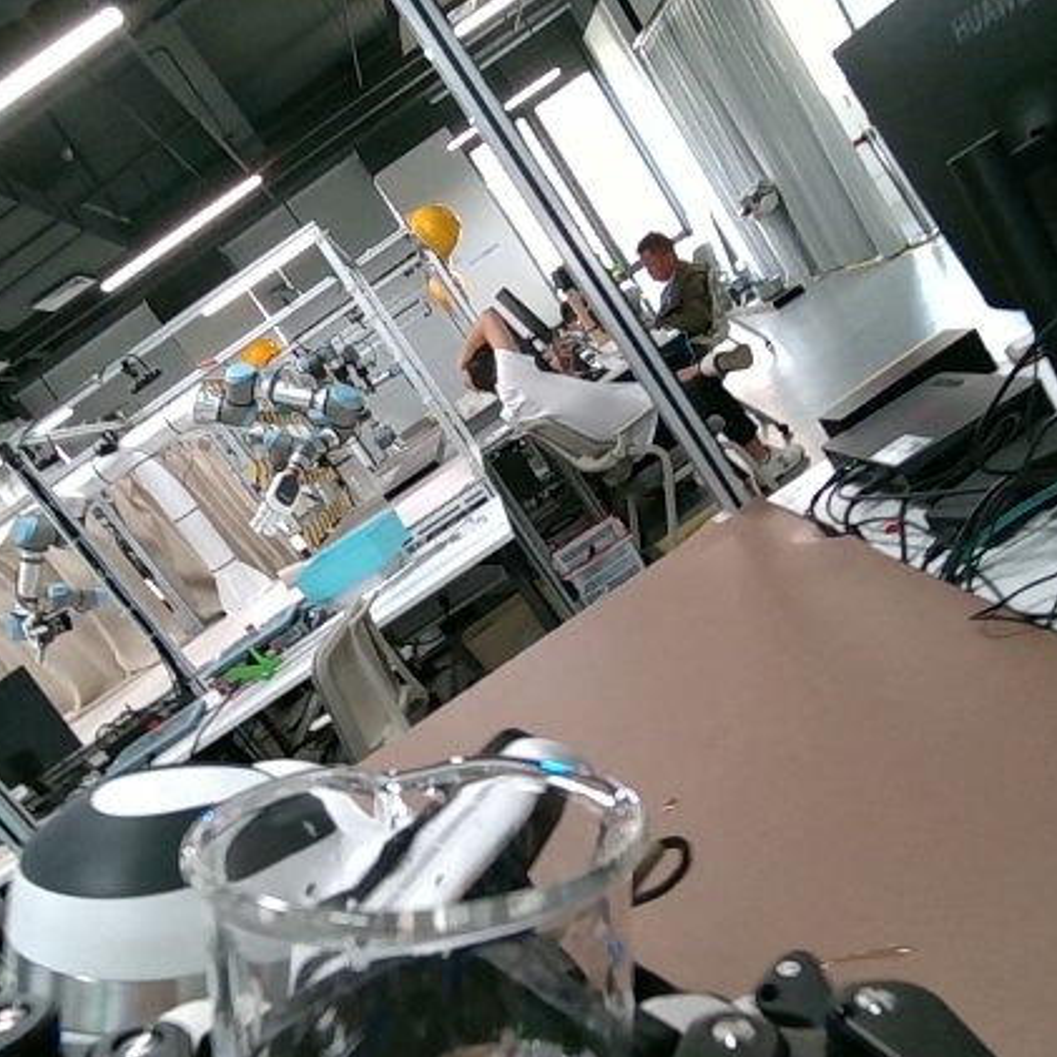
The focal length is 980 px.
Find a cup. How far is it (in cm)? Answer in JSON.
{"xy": [425, 967], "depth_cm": 9.5}
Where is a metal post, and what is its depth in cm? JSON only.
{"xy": [631, 340], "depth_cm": 132.0}
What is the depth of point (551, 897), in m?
0.10
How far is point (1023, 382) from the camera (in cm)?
104.5
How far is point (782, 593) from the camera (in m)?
1.08
